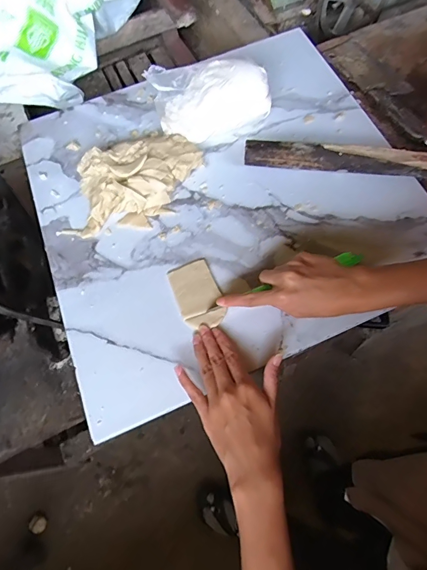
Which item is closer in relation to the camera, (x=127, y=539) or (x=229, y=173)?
(x=229, y=173)

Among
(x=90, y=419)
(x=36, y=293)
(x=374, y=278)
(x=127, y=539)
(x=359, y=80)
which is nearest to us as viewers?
(x=374, y=278)

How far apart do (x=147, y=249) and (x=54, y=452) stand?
28.11 inches

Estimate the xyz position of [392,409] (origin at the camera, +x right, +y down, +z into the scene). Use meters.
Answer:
(0.575, 0.394, 1.209)

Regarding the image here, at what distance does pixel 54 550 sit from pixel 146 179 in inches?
45.35

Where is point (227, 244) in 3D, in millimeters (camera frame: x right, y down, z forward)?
(19, -54, 502)

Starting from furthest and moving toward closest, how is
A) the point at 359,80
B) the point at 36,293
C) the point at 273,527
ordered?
1. the point at 36,293
2. the point at 359,80
3. the point at 273,527

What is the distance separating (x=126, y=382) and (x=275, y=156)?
0.338m

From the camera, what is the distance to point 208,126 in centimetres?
54.2

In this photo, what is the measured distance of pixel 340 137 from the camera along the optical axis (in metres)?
0.546

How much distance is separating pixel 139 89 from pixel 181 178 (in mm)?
204

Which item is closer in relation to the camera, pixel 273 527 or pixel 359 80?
pixel 273 527

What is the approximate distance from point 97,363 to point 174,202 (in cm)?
22.9

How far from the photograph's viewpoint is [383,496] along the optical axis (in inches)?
16.65

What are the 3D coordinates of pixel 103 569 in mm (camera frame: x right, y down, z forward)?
(-308, 806, 1180)

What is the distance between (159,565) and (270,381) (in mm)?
1104

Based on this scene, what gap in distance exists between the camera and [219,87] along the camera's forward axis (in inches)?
20.06

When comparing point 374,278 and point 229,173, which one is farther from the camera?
point 229,173

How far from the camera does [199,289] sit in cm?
48.1

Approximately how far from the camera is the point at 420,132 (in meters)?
0.522

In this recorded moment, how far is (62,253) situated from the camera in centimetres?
53.2

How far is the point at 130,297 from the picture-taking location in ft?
1.625

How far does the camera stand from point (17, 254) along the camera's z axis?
0.690m
